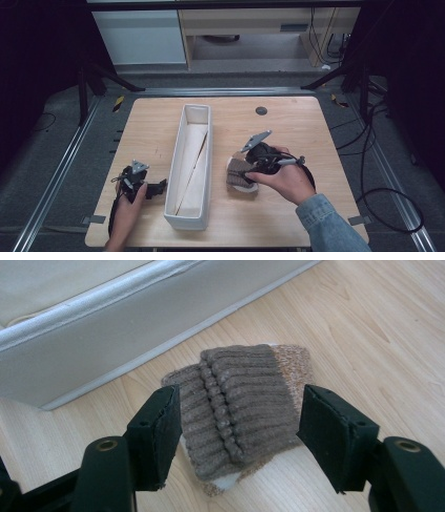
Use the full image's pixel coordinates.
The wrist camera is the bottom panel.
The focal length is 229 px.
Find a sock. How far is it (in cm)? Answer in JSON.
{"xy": [242, 412], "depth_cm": 15.1}
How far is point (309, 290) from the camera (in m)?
0.289
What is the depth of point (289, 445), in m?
0.170
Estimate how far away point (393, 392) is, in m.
0.258
